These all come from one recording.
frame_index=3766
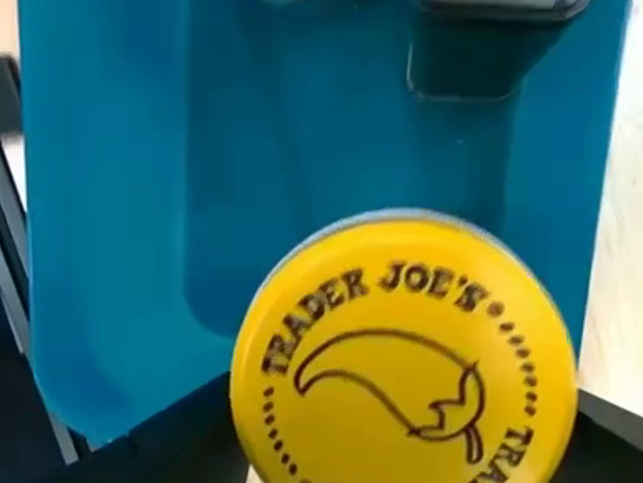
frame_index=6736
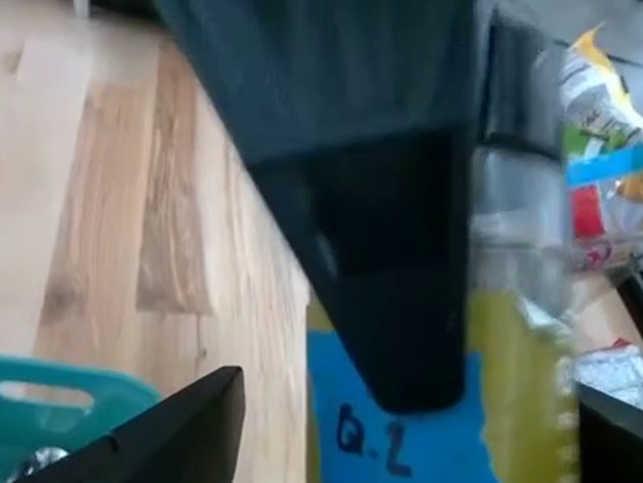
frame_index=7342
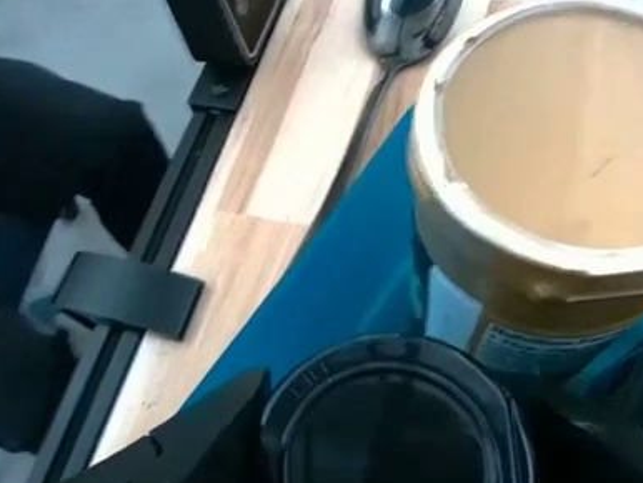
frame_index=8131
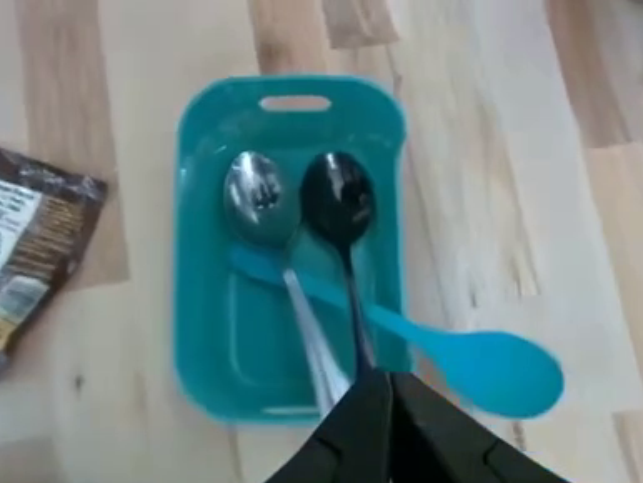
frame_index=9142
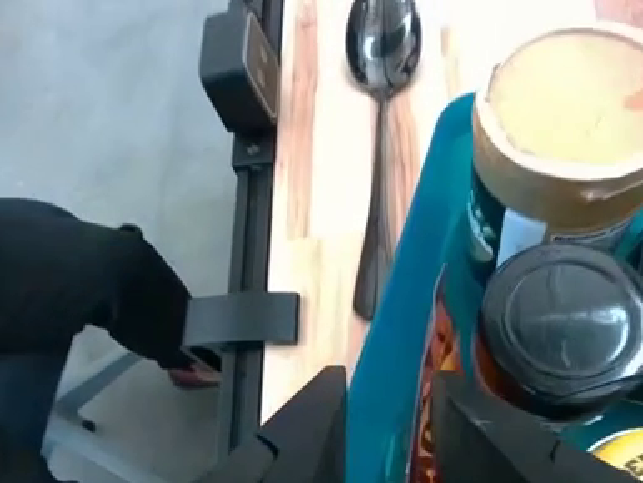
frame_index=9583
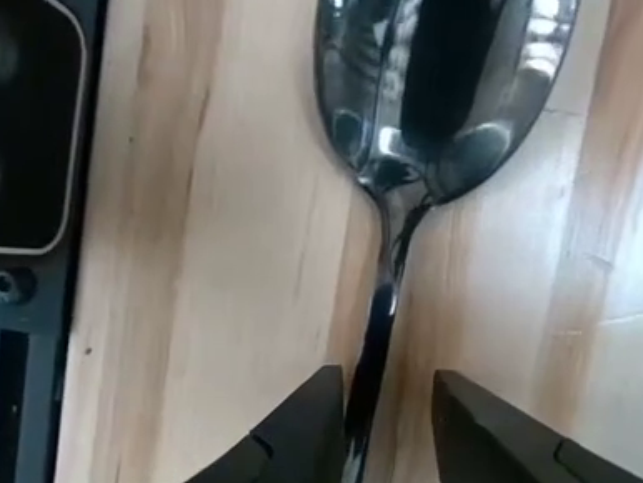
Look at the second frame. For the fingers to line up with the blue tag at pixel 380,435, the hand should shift 0.5 centimeters left.
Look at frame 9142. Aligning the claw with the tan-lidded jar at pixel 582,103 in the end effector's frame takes 5.8 centimeters right and 5.4 centimeters up.
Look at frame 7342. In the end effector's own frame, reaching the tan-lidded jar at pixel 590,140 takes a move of 3.1 centimeters right, 4.9 centimeters up and 0.2 centimeters back.
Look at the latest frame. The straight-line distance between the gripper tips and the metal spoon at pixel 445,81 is 5.9 centimeters.
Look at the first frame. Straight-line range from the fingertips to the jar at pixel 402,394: 3.7 centimeters.
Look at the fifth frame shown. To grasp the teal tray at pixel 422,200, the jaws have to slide right.
